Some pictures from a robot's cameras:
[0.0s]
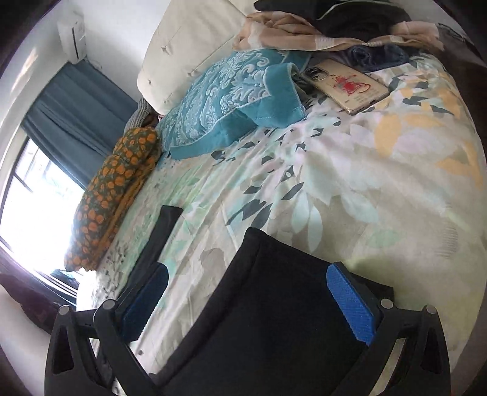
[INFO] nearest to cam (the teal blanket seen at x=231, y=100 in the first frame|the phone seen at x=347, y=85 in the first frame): The phone.
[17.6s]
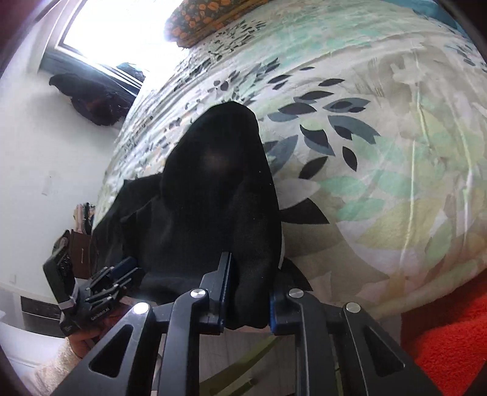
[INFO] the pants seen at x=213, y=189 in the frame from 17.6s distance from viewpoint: 14.8 cm.
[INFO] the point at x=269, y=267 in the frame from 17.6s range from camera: 9.9 cm.
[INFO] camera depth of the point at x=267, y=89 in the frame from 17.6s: 22.5 cm.
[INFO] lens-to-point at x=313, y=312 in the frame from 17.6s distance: 6.4 cm.
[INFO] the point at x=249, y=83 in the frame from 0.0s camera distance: 24.2 cm.
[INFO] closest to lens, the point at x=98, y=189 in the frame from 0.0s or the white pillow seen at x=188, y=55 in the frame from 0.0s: The white pillow seen at x=188, y=55 in the frame from 0.0s.
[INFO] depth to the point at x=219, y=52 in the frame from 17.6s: 44.6 cm.
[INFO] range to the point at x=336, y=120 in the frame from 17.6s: 15.0 cm.
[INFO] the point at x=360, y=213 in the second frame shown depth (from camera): 11.8 cm.
